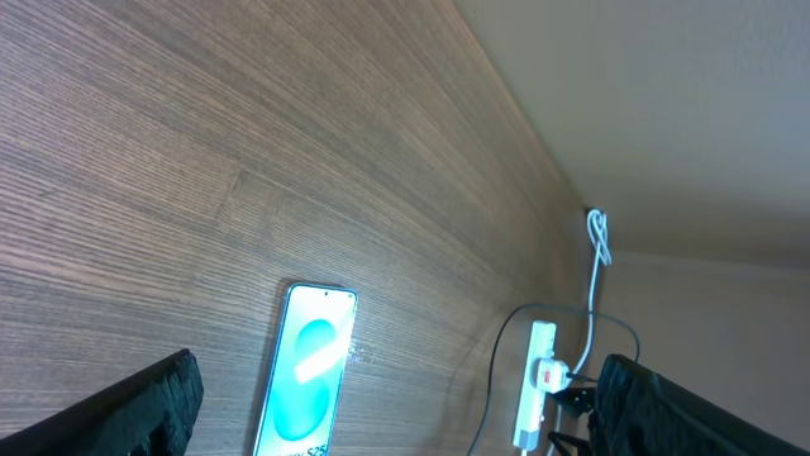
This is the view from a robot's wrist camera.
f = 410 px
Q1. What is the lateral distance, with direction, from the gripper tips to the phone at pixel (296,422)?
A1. 3.3 inches left.

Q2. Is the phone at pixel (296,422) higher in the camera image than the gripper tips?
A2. No.

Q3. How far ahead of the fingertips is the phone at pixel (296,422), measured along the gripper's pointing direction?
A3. 5.7 inches.

